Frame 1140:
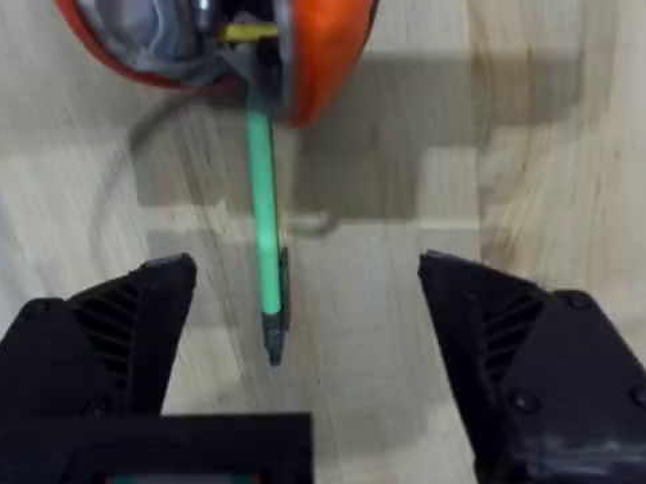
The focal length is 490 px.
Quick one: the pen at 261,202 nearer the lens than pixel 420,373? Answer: Yep.
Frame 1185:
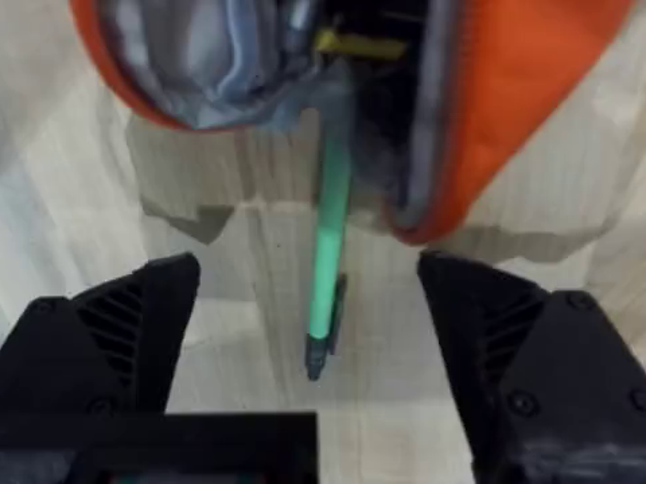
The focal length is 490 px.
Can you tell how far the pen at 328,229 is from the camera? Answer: About 19.2 centimetres from the camera.
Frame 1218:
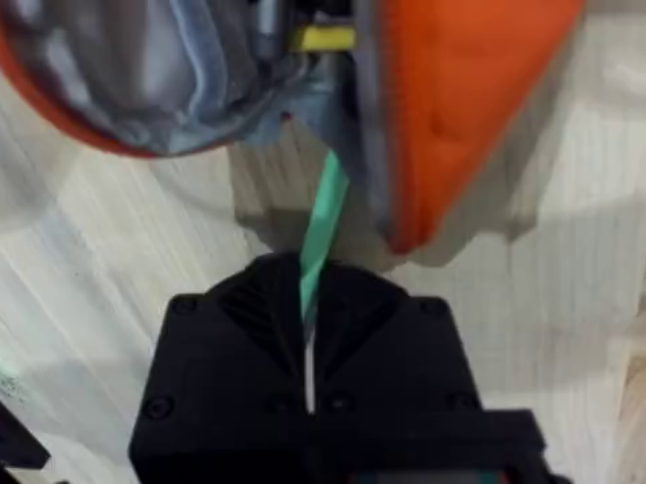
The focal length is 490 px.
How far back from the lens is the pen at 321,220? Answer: About 19.4 centimetres from the camera.
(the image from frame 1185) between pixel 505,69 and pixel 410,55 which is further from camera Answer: Farther: pixel 410,55
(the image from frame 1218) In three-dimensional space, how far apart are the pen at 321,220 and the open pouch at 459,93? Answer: Approximately 12.8 centimetres.
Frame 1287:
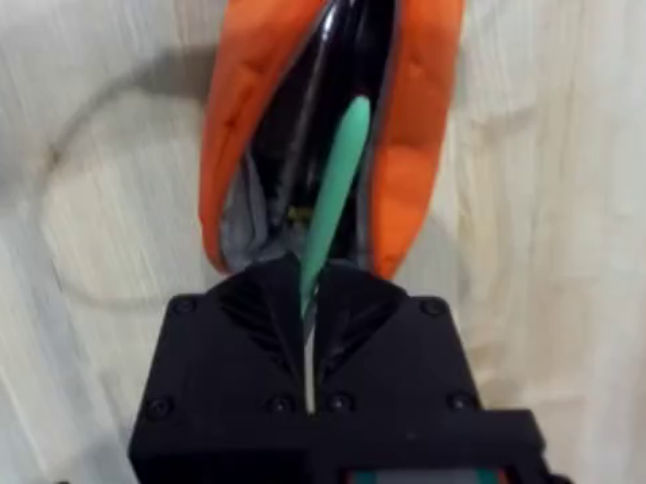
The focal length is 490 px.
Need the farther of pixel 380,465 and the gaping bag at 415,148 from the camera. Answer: The gaping bag at 415,148 sits farther back.
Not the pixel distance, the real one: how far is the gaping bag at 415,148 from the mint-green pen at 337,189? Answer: Best guess: 3.2 centimetres.
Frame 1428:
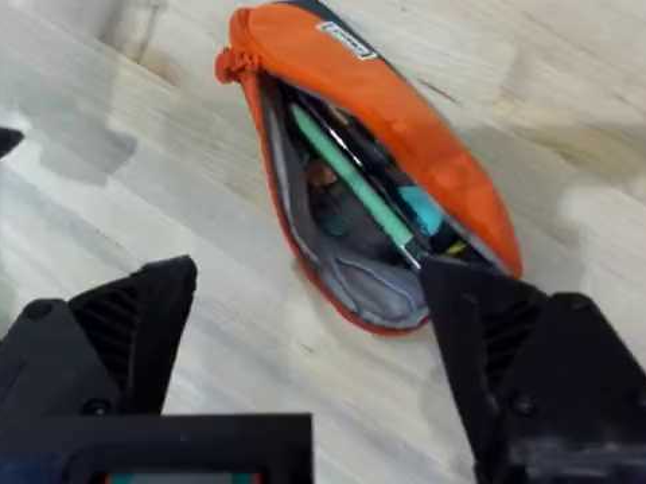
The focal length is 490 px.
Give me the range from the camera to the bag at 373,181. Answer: 31.4 centimetres.
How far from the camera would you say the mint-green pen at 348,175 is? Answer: About 31.3 centimetres from the camera.
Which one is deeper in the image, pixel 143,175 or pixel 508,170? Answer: The more distant is pixel 143,175.
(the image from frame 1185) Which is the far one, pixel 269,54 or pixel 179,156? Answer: Pixel 179,156, it's more distant.
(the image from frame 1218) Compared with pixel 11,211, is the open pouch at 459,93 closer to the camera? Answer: Yep.
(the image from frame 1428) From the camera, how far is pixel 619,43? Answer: Pixel 619,43 sits about 30.6 centimetres away.
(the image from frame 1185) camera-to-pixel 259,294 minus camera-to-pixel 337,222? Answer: It's 3.8 centimetres deeper.
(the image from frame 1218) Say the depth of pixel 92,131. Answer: It's 9.1 centimetres away.
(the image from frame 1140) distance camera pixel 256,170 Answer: 22.7 centimetres from the camera.
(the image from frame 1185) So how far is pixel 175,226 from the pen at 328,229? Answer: Approximately 6.8 centimetres.
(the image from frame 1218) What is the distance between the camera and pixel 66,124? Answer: The depth is 8.7 centimetres.
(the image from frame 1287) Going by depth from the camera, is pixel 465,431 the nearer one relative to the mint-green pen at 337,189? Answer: Yep.
